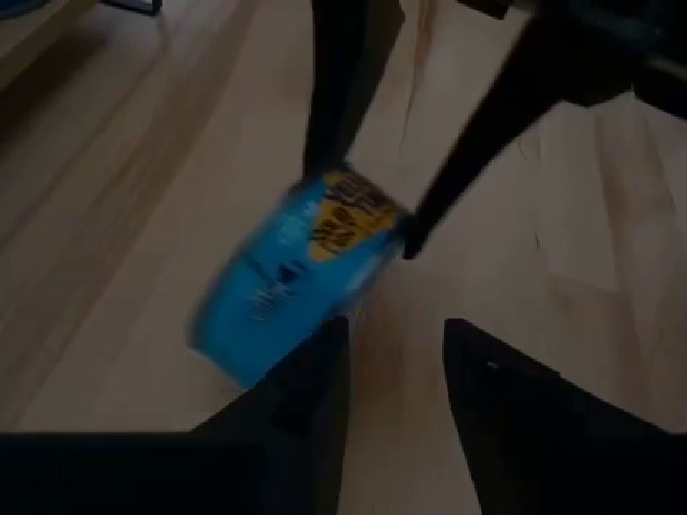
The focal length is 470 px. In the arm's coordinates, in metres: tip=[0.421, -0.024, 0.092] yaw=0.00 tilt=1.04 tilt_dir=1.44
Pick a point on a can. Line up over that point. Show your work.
Can: at (285, 286)
Where the gripper would land: (341, 452)
Offset right in the picture ≈ -0.029 m
Offset up in the picture ≈ 0.017 m
Picture right, in the arm's axes = (cos(yaw), sin(yaw)) = (cos(0.00), sin(0.00)) = (1.000, 0.000)
Picture up, in the arm's axes = (-sin(yaw), cos(yaw)) = (0.000, 1.000)
Move = offset right × picture right + offset up × picture up = -0.029 × (1.000, 0.000) + 0.017 × (0.000, 1.000) = (-0.029, 0.017) m
New position = tip + move = (0.421, -0.024) + (-0.029, 0.017) = (0.392, -0.007) m
Length of the move = √((-0.029)² + 0.017²) = 0.034 m
Lined up to begin with (within 0.02 m)? 0.034 ≥ 0.02, so no
